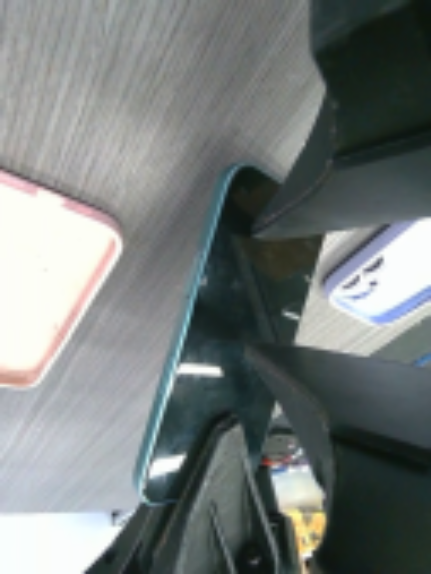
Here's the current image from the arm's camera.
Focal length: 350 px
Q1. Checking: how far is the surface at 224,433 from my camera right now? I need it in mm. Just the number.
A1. 154

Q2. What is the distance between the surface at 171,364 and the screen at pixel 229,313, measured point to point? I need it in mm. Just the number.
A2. 32

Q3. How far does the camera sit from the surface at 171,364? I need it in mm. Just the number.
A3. 139

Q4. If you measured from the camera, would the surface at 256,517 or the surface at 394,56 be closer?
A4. surface at 394,56

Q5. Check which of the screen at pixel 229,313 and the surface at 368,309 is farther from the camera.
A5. surface at 368,309

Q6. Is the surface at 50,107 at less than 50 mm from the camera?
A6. No.

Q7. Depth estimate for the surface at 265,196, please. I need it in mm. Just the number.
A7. 144

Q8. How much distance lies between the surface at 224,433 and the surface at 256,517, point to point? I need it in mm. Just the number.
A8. 50

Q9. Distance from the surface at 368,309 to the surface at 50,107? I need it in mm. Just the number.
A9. 227

